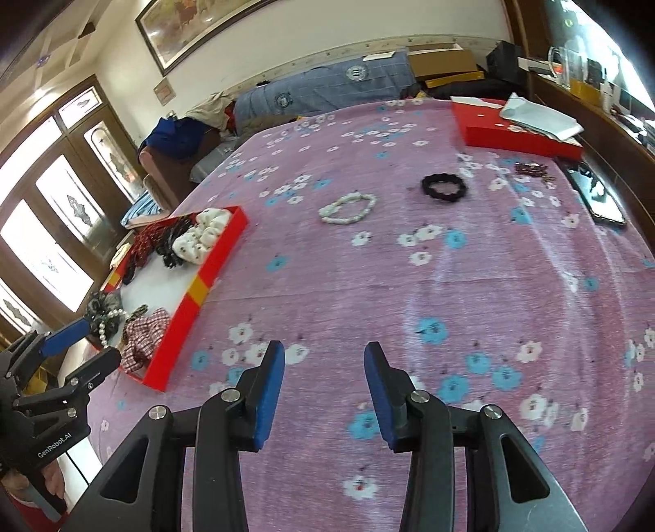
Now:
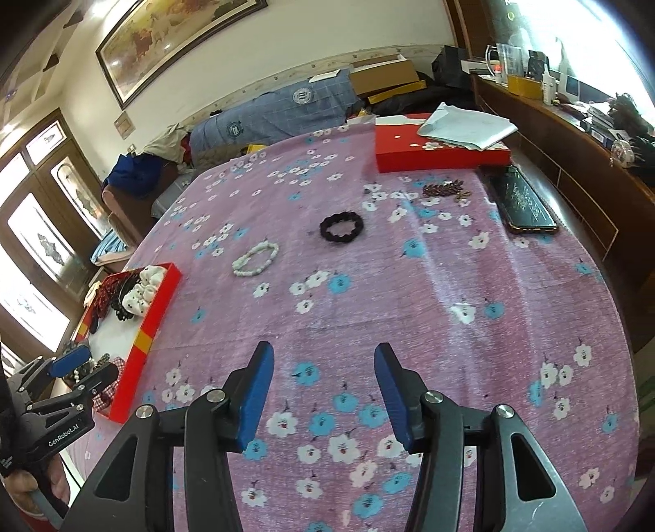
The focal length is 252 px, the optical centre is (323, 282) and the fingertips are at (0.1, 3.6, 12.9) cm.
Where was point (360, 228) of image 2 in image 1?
[464, 190]
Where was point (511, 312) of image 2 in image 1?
[605, 287]
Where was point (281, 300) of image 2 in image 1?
[389, 251]
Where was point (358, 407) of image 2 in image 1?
[491, 368]
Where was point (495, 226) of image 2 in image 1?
[583, 210]
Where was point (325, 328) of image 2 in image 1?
[448, 282]
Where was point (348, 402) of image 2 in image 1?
[481, 363]
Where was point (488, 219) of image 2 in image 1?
[576, 202]
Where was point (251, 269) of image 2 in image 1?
[345, 217]
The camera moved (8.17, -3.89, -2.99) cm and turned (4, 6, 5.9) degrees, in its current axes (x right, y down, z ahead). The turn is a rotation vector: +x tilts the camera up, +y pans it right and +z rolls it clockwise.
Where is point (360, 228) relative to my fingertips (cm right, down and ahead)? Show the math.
Match in image 1: (464, 190)
Lens distortion: too large to triangulate
Estimated depth: about 29.7 cm
Right of the camera = (x - centre x) * depth / focal length = (360 - 323) * 29.7 / 252 = 4.4 cm
Down from the camera = (y - centre y) * depth / focal length = (228 - 282) * 29.7 / 252 = -6.4 cm
Offset = (right, down, depth) - fingertips = (4.4, -6.4, 29.7) - (0.1, 3.6, 12.9) = (4.3, -10.0, 16.8) cm
Between the fingers? no
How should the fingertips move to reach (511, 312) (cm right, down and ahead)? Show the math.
Match in image 1: (605, 287)
Lens distortion: too large to triangulate
Estimated depth: about 17.2 cm
Right of the camera: about 16.3 cm
Down from the camera: about 2.6 cm
Offset = (right, down, depth) - fingertips = (16.3, 2.6, 17.2) - (0.1, 3.6, 12.9) = (16.2, -1.0, 4.3) cm
Between the fingers? no
